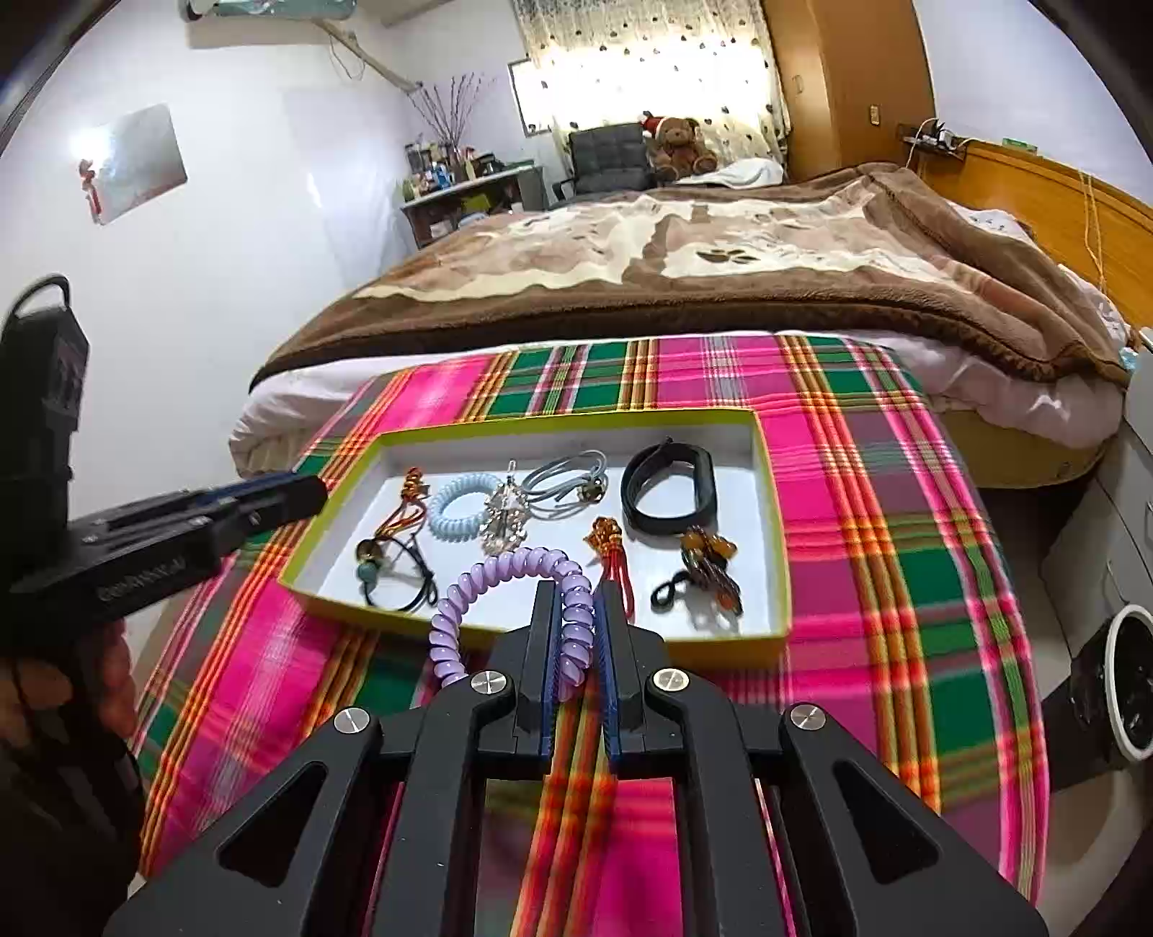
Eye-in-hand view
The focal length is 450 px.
Prompt: From the camera, how far is the black wristband at pixel (650, 460)? No need to be exact.
Response: Its depth is about 261 mm.

Prompt: Can the hand, opened 30 mm, get around the black wristband at pixel (650, 460)? True or false?
Response: False.

Prompt: Do you think the tray or the brown blanket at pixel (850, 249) is closer to the camera?
Response: The closer one is the tray.

